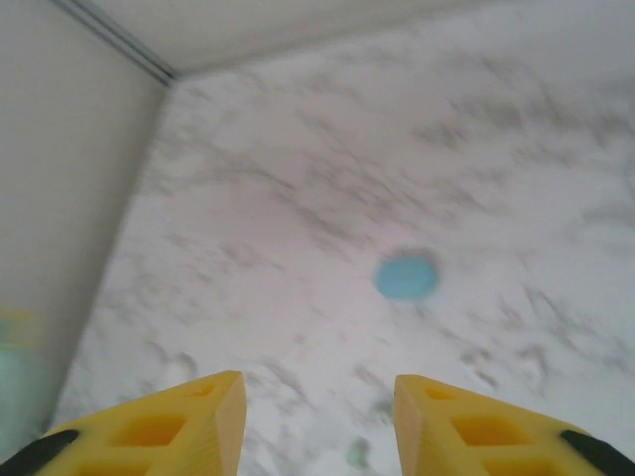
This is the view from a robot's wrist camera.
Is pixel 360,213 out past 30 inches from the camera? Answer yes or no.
no
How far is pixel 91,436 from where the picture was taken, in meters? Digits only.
0.062
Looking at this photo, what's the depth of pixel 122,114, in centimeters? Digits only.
79.5
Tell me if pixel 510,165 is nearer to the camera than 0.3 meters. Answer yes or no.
no
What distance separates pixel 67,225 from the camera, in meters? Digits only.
0.724
